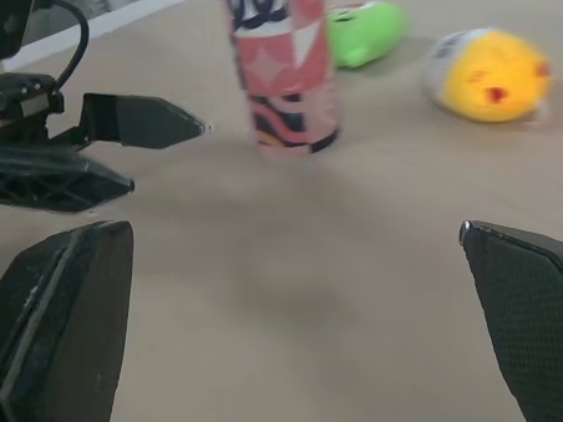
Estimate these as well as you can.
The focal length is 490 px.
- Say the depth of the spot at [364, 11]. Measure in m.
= 0.430
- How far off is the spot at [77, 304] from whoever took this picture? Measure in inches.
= 2.6
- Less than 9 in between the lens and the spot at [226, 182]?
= nope
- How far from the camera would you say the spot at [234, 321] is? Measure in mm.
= 247
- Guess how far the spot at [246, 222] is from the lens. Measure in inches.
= 12.2
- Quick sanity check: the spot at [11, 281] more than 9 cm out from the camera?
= nope
